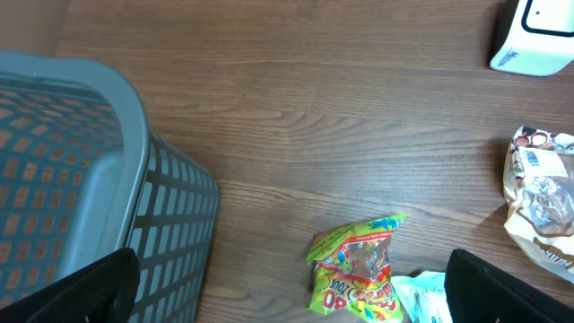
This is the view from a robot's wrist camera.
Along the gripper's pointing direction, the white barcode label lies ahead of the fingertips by 0.250 meters.
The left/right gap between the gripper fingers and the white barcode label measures 0.316 meters to the right.
